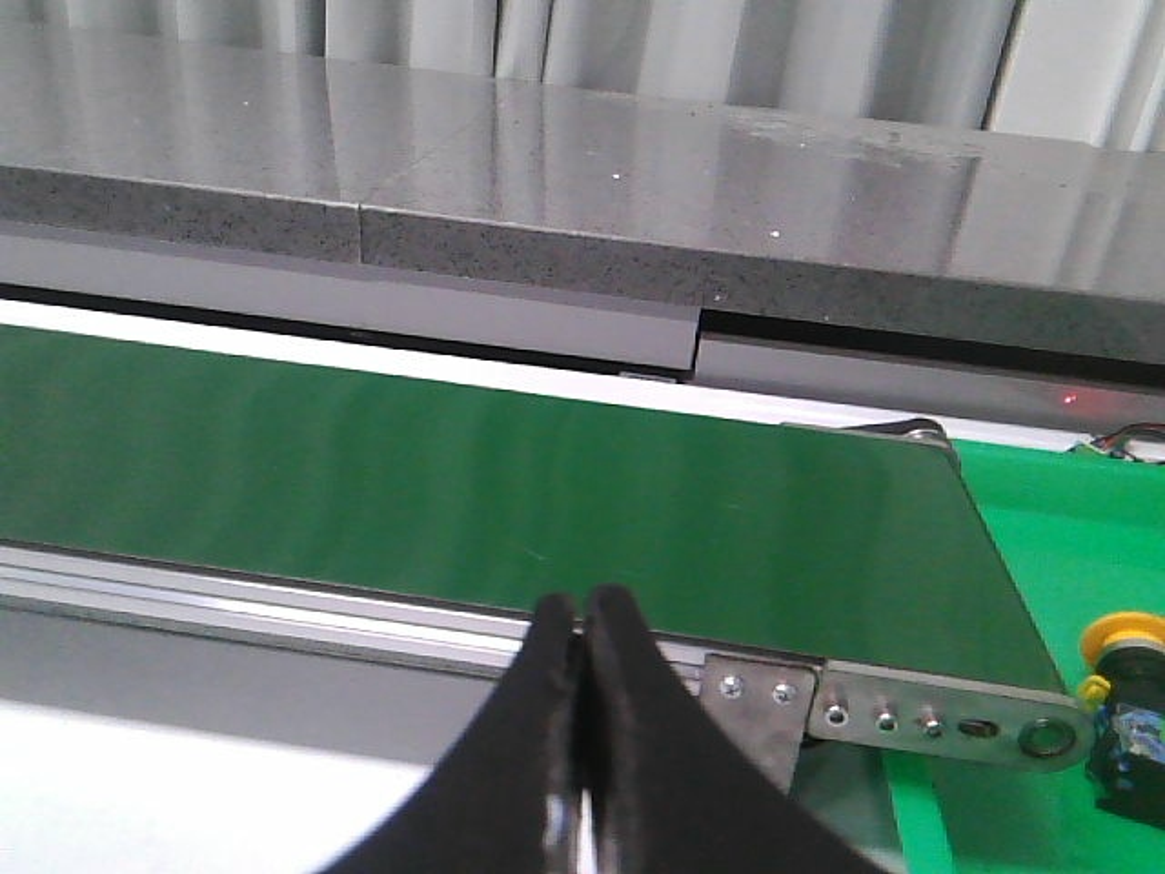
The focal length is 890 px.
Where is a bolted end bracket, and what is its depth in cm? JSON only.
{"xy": [911, 716], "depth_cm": 27.0}
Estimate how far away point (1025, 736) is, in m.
0.270
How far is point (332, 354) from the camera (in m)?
0.582
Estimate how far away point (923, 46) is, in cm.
104.0
